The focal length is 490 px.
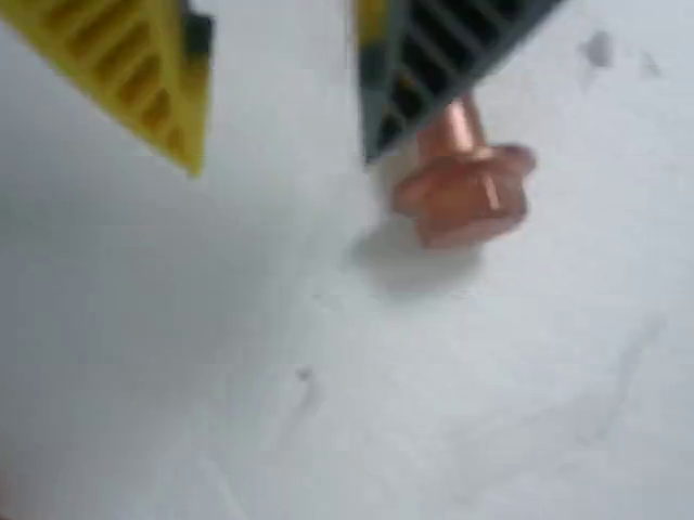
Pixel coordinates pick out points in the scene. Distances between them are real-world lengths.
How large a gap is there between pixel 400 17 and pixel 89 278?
0.132 meters

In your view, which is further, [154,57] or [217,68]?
[217,68]

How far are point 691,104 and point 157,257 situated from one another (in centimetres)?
17.2

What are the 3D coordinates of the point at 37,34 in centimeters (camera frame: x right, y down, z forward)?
(-4.7, -3.5, 7.8)

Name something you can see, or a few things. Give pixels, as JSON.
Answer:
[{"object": "copper bolt", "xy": [466, 189]}]

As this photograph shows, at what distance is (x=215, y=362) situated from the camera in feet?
0.537

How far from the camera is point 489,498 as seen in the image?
0.535ft

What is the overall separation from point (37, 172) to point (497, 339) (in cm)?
15.8

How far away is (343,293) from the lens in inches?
6.26

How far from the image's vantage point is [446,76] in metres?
0.088

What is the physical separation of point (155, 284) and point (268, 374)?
47mm

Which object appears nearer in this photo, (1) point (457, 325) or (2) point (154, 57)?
(2) point (154, 57)

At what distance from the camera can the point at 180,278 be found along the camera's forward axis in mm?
162

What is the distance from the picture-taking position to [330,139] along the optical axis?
0.509 feet

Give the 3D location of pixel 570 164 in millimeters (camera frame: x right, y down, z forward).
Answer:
(72, -27, 151)

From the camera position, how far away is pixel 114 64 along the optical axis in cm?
8.8

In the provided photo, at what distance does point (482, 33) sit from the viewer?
0.077m

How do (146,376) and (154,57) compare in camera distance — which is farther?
(146,376)
